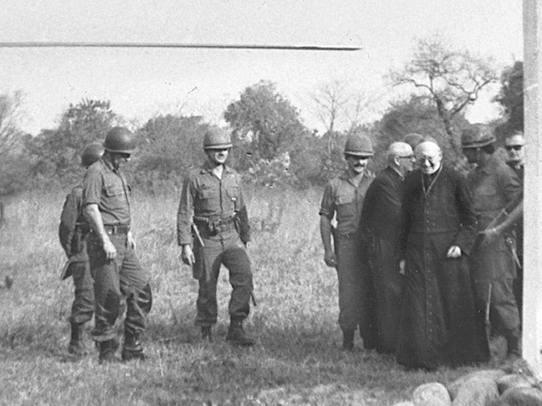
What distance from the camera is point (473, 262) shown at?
7773 mm

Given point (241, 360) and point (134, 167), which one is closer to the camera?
point (241, 360)

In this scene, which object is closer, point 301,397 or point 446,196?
point 301,397

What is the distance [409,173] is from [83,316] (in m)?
3.18

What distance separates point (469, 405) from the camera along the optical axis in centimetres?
543

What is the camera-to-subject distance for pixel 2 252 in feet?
47.0

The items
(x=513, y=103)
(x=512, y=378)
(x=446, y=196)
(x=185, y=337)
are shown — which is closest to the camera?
(x=512, y=378)

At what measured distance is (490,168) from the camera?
26.9ft

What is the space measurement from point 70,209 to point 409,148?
10.4ft

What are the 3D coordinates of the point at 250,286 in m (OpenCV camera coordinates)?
(-0.19, 0.77, 8.51)

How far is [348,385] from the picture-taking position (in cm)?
661

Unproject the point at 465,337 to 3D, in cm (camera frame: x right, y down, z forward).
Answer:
(153, 106, 731)

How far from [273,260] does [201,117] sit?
8.37ft

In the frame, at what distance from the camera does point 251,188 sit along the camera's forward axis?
17497 millimetres

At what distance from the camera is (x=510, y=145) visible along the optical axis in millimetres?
8718

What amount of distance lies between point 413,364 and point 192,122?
849 centimetres

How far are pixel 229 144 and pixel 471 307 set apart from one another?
2735 mm

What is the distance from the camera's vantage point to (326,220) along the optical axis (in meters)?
8.48

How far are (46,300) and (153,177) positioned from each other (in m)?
5.37

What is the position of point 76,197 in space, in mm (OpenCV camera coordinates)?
(-1816, -49, 8617)

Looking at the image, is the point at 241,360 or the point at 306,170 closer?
the point at 241,360

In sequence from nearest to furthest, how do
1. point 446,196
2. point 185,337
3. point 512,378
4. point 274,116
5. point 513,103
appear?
point 512,378 → point 446,196 → point 185,337 → point 513,103 → point 274,116

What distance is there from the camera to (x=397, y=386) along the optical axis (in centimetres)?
660
